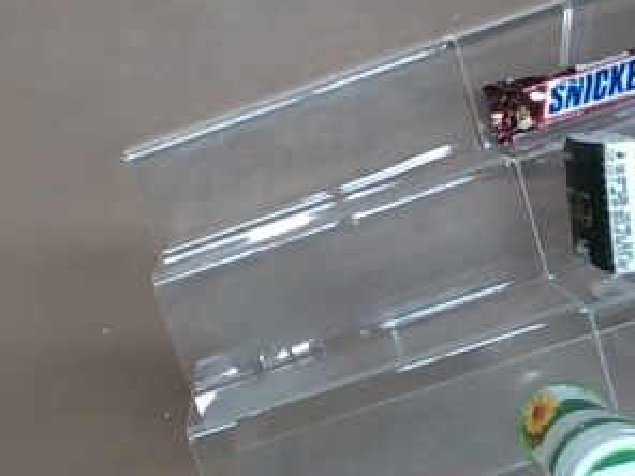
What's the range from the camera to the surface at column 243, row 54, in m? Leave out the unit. 0.57
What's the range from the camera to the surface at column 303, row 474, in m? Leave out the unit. 0.53
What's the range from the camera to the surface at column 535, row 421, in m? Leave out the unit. 0.43
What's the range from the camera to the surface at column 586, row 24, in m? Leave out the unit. 0.58
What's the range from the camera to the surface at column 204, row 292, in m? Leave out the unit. 0.60
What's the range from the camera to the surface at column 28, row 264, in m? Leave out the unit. 0.59
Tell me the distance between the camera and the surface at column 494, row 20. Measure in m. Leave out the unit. 0.58
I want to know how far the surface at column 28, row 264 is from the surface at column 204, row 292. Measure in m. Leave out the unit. 0.13
